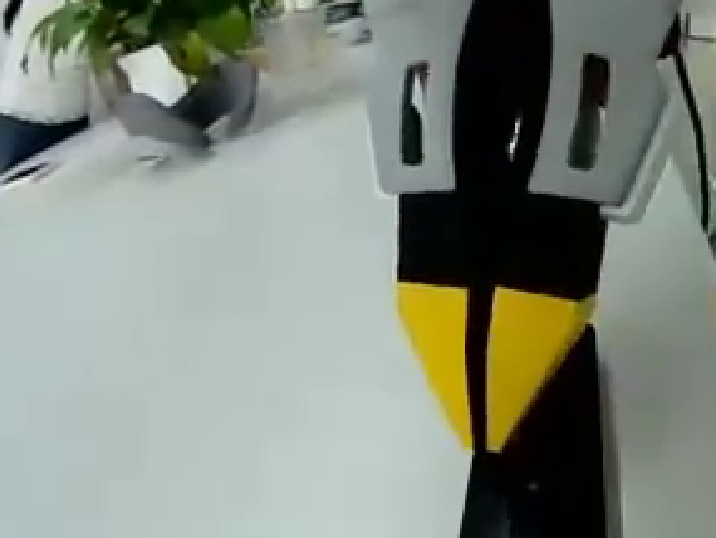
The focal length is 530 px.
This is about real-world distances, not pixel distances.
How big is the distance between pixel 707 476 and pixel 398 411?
0.106 m

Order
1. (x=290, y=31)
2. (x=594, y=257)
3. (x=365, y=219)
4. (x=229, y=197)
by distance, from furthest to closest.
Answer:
(x=290, y=31), (x=229, y=197), (x=365, y=219), (x=594, y=257)

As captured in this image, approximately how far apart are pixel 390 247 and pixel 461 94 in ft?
0.543

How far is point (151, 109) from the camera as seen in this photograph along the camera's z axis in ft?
1.570

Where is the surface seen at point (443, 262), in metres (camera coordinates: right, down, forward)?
(0.021, -0.001, 0.128)

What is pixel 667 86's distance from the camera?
95 millimetres

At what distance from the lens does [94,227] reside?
0.430 metres

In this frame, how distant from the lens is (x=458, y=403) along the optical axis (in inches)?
5.30

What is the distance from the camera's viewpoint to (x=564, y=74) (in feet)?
0.350

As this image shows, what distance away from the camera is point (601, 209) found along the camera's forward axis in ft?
0.349

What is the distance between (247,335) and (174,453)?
0.070 metres

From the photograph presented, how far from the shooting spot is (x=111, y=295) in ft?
1.016

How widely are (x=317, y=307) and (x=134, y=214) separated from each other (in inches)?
10.28

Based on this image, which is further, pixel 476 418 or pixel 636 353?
pixel 636 353

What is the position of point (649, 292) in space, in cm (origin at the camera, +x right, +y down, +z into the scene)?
(12.9, 1.0, 21.1)

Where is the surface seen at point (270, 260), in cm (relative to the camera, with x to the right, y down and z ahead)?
(-5.1, -0.5, 30.1)

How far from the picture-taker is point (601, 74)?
10.4 cm

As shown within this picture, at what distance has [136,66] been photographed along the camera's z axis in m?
0.620

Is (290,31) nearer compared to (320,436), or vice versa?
(320,436)

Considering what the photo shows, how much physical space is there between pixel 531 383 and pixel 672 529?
62 millimetres

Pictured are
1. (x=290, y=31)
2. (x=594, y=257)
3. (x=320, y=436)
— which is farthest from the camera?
(x=290, y=31)

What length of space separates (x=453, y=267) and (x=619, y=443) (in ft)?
0.271

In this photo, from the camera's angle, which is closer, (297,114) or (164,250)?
(164,250)
